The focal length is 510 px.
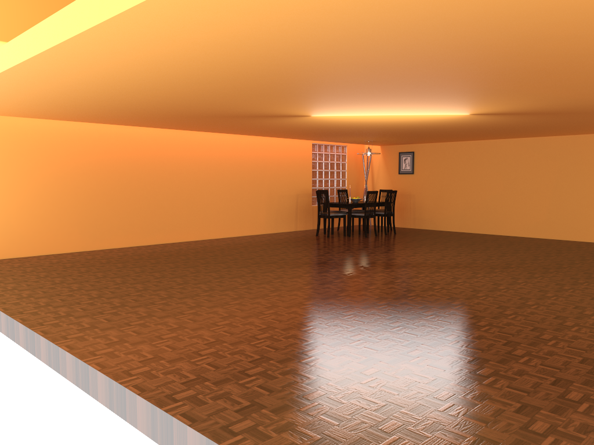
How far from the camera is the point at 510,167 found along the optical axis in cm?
906

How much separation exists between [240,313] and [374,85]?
2.02m

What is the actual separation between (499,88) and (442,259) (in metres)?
2.76

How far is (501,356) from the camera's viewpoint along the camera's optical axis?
288 centimetres

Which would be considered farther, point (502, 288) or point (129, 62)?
point (502, 288)

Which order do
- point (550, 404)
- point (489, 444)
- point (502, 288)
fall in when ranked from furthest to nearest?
point (502, 288) > point (550, 404) > point (489, 444)

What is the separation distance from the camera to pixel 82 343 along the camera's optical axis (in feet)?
10.1

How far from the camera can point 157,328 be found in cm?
340

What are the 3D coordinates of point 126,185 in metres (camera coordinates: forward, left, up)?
(7.46, 2.48, 0.54)

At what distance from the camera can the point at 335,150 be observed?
10.7 meters

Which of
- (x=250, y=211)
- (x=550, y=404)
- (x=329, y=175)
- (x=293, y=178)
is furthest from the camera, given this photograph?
(x=329, y=175)

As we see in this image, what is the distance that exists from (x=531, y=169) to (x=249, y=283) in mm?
6109

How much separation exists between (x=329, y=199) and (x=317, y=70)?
23.7 feet

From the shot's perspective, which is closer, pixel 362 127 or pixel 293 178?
pixel 362 127

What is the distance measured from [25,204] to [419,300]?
200 inches

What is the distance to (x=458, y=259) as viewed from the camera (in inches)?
253

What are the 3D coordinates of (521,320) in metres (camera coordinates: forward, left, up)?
(3.61, -1.57, -0.69)

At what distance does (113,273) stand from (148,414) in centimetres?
340

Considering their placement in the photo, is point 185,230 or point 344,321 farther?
point 185,230

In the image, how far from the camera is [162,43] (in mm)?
2760

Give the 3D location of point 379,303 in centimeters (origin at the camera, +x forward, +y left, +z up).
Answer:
(409, -65, -65)

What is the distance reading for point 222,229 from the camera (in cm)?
872

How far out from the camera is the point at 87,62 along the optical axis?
3.23 meters
